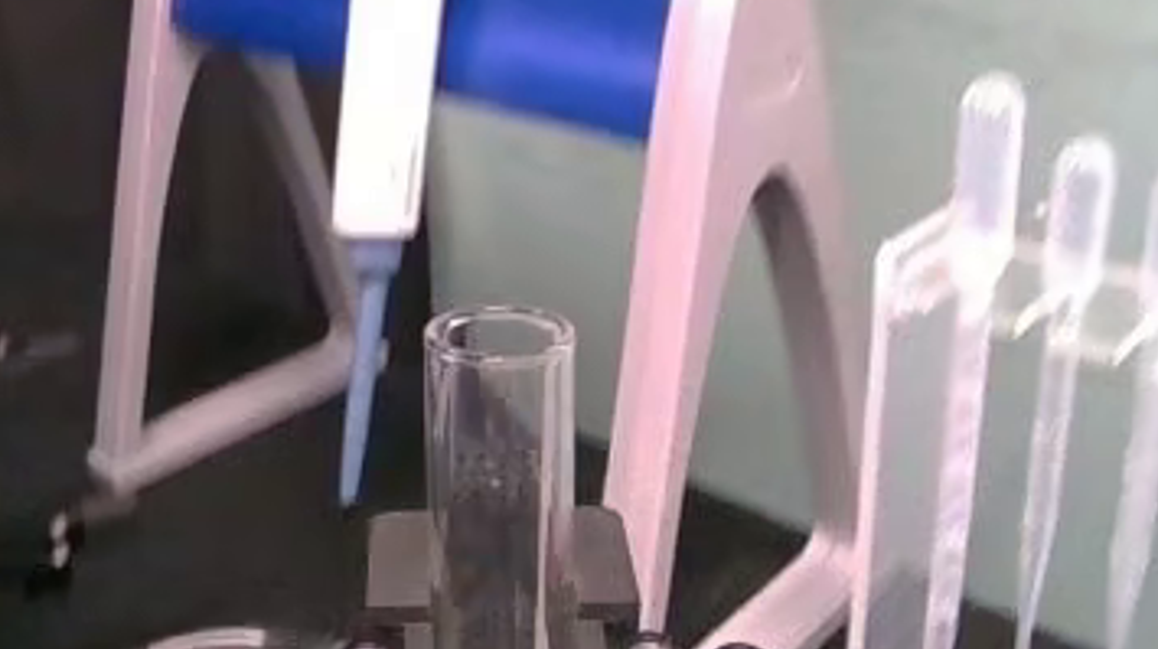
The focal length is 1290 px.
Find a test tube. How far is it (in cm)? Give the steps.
Location: (484, 477)
Opposite edges: (432, 560), (562, 560)
Span in pixels = 562 - 432 = 130 px
Physical span: about 1.4 cm
Depth = focal length * physical span / span in pixels = 1290 * 1.4 / 130 = 13.9 cm
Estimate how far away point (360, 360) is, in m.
0.451
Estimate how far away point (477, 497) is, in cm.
13.9
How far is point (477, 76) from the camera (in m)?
0.426
